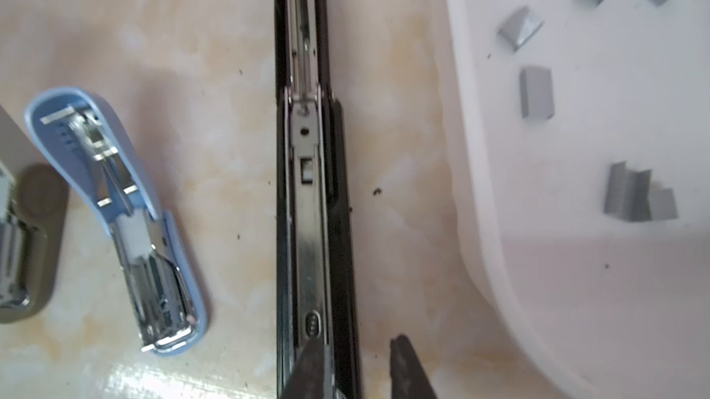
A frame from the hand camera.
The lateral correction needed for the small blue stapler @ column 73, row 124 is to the left.
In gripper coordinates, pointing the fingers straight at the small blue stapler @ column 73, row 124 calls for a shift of 113 mm left and 37 mm up.
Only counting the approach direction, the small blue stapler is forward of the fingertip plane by 70 mm.
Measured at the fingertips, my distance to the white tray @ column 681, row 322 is 158 mm.
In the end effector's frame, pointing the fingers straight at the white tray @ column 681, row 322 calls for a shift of 146 mm right and 42 mm down.
